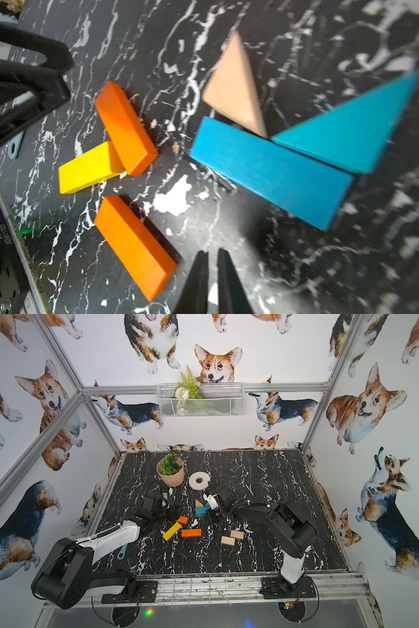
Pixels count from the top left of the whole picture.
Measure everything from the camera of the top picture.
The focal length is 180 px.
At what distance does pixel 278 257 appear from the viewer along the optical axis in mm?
107

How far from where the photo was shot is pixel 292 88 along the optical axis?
11.2 centimetres

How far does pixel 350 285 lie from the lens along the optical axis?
91 millimetres

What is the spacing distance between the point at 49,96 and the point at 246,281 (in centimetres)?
12.0

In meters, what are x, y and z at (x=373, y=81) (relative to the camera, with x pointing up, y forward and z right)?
(0.038, 0.093, 0.089)

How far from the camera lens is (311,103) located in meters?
0.106

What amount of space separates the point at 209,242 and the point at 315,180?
0.082 metres

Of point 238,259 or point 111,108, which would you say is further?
point 111,108

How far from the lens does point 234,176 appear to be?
108 mm

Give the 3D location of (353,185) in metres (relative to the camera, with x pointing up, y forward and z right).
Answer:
(-0.015, 0.094, 0.078)

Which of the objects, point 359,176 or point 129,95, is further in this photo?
point 129,95

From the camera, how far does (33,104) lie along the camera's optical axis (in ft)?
0.277

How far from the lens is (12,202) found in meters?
0.292

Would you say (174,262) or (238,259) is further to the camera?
(174,262)

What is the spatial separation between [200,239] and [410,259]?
0.117 metres

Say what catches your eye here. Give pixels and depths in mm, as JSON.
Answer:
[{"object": "teal triangle", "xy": [350, 130], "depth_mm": 72}, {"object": "teal bar", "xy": [269, 171], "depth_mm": 100}]

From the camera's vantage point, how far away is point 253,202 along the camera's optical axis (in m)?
0.117

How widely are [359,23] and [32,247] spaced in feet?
1.356
